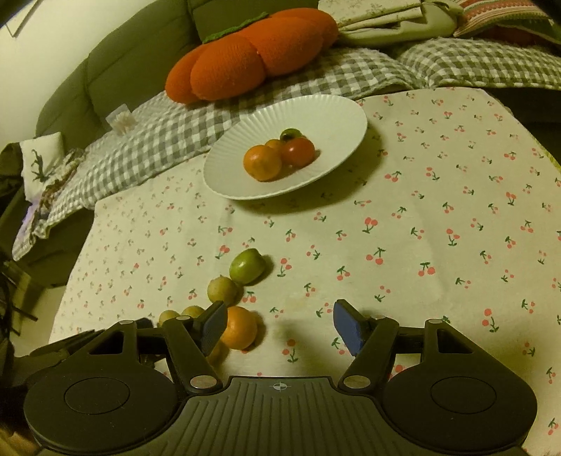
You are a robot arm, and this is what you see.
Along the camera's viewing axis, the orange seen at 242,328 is 0.193 m out.
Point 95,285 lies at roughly 0.345 m from the camera.
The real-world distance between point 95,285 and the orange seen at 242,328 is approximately 0.313 m.
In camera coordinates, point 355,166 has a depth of 0.281 m.
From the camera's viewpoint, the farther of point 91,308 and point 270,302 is point 91,308.
